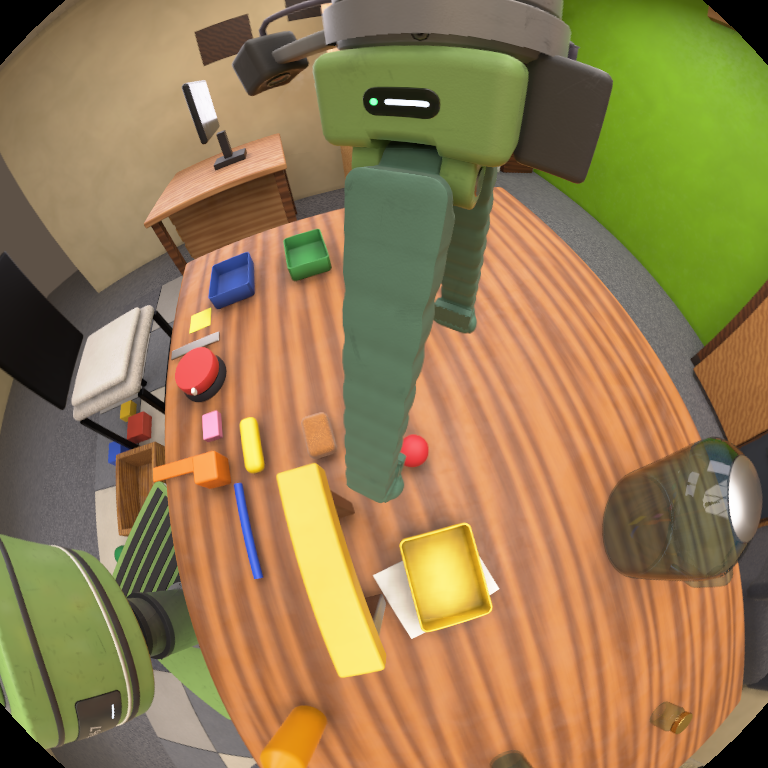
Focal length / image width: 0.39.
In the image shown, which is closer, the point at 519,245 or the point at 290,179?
the point at 519,245

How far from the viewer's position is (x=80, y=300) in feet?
6.878

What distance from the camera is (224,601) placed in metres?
0.354

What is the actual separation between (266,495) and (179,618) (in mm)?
424

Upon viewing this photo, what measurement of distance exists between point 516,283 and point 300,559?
2.232ft

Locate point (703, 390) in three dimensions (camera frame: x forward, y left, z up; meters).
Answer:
(1.238, -2.223, -0.045)

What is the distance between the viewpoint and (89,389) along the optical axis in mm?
816

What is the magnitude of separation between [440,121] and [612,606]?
633 mm

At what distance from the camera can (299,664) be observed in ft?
1.007

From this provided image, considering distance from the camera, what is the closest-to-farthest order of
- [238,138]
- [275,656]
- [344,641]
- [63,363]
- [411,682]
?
[344,641] < [411,682] < [275,656] < [63,363] < [238,138]

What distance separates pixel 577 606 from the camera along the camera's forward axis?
0.319 meters

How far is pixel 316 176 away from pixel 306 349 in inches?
95.71

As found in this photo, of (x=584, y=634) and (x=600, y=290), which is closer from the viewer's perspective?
(x=584, y=634)

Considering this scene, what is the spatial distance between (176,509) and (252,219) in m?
1.809

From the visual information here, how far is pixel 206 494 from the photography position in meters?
0.442

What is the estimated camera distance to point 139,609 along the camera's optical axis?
1.100 ft

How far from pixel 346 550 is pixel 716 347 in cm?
243.5

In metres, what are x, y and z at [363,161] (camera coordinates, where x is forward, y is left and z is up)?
(0.069, 0.006, 0.063)

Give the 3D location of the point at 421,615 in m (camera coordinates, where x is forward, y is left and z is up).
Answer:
(0.341, -0.054, -0.332)

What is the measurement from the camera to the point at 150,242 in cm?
200.6

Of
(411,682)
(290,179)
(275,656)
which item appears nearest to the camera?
(411,682)

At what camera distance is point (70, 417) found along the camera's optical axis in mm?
1395

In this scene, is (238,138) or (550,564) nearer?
(550,564)
